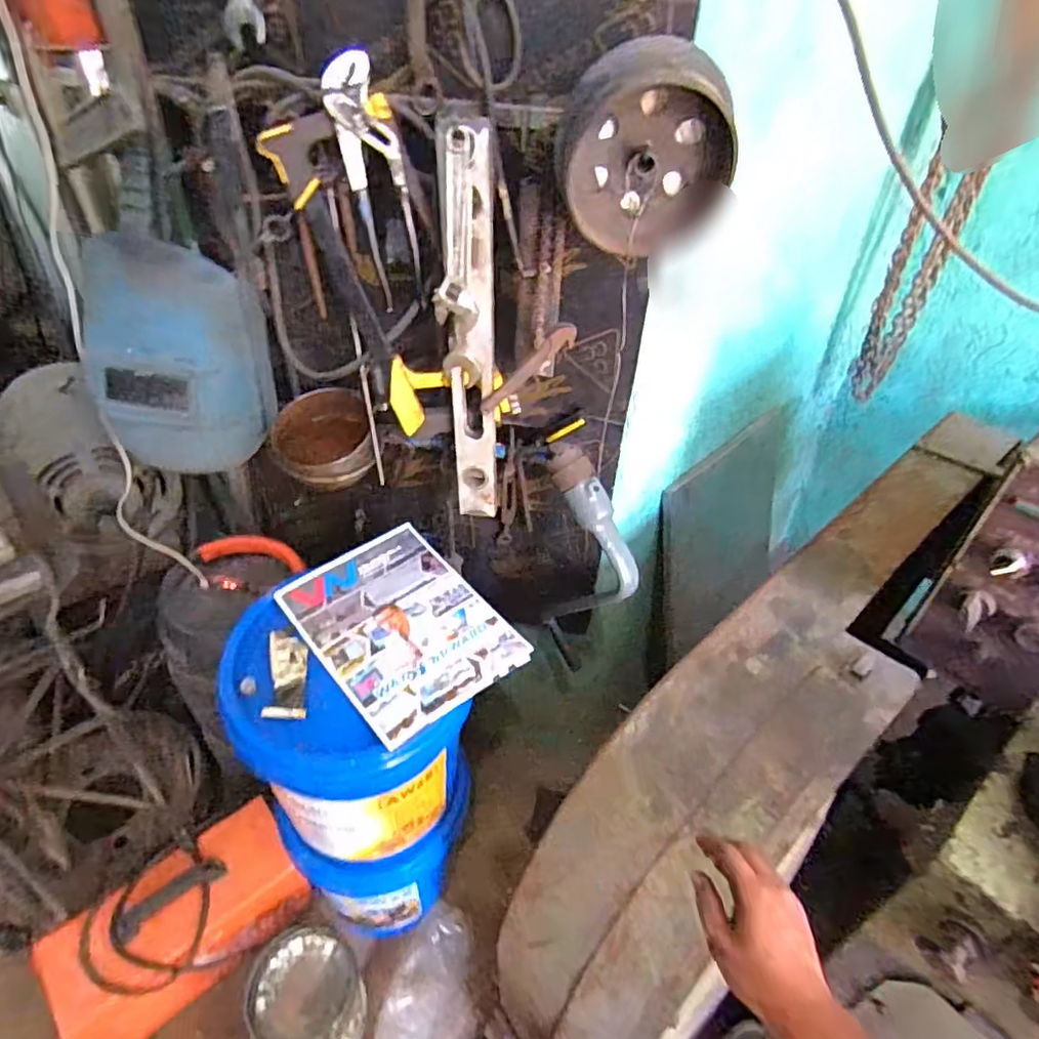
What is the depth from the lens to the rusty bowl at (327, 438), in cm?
88.5
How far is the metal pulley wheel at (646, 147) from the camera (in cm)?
60.5
